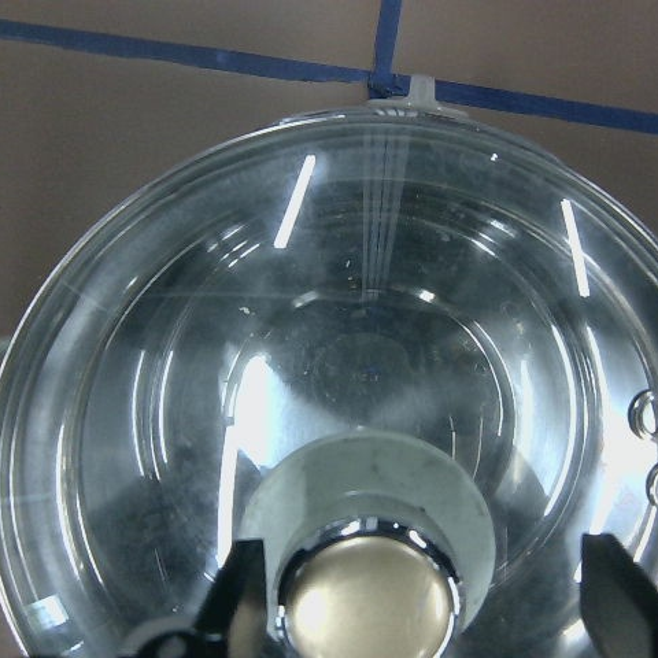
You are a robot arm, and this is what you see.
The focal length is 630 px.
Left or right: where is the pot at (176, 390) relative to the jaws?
Left.

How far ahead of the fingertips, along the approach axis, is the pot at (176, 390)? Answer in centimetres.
6.6cm.

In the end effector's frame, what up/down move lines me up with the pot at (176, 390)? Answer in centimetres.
Up by 3.1cm.

